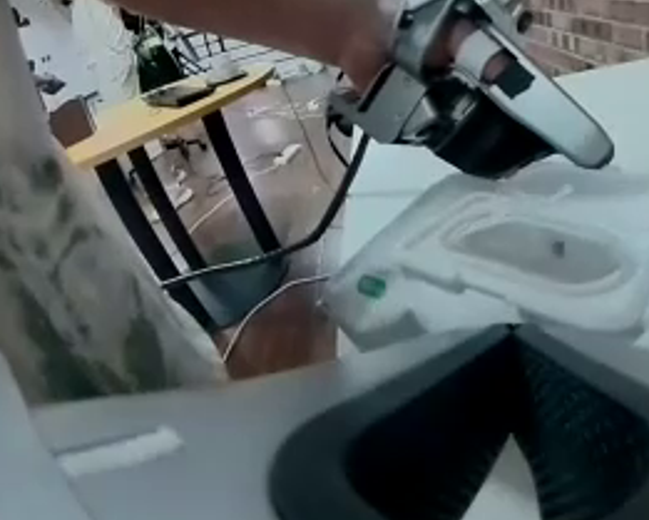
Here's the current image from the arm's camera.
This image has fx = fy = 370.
Prompt: How far is the spot at (185, 232) from me, looking through this camera in meters? Format: JSON
Response: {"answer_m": 1.6}

Prompt: Depth ordering question: the spot at (210, 334) in front of the spot at (446, 93) relative to the camera? Format: JSON
Response: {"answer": false}

Prompt: Give me the depth of the spot at (312, 200). Use meters. Format: JSON
Response: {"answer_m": 2.0}

Prompt: Which is closer to where the photo was taken from, the spot at (481, 133) or the spot at (172, 210)? Format: JSON
Response: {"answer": "spot at (481, 133)"}

